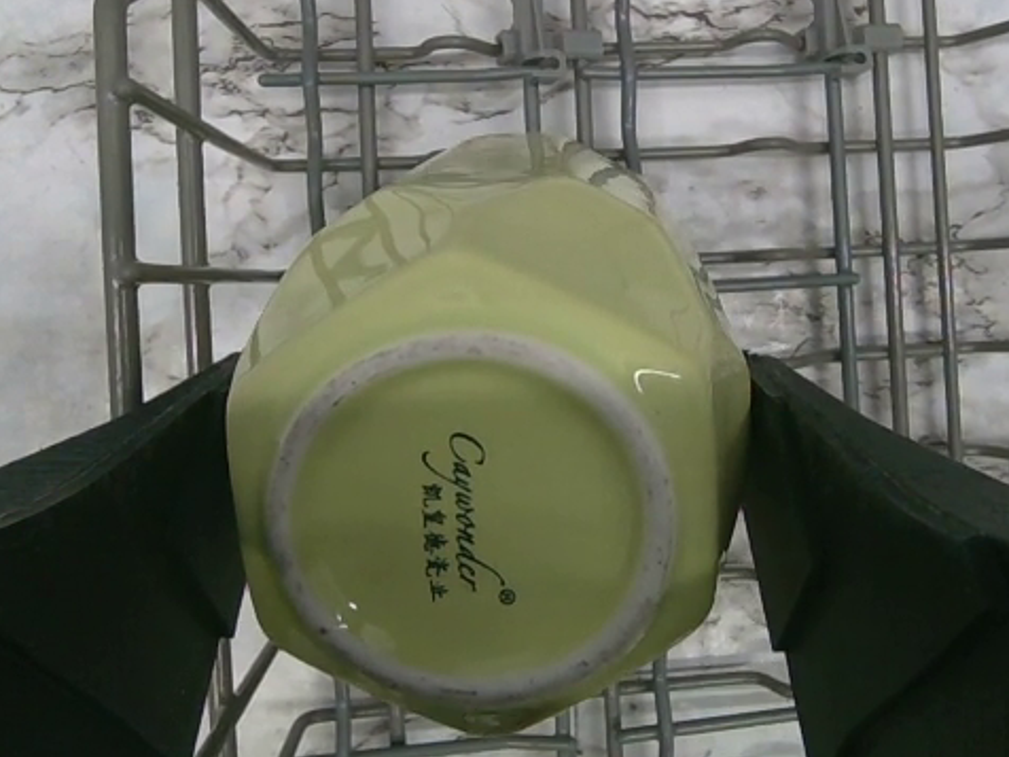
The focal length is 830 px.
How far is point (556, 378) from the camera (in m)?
0.093
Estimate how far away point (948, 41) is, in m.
0.238
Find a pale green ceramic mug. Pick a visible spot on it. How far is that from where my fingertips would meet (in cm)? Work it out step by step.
Where the fingertips would meet: pixel (503, 374), depth: about 14.9 cm
Pale green ceramic mug: pixel (488, 401), depth: about 9.5 cm
Forward = object depth - fingertip depth = 9.5 - 14.9 = -5.4 cm
Right of the fingertips: about 0.1 cm
Down from the fingertips: about -0.4 cm
Straight-line distance = sqrt(forward^2 + right^2 + down^2) = sqrt((-5.4)^2 + 0.1^2 + (-0.4)^2) = 5.4 cm
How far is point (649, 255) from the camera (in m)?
0.114
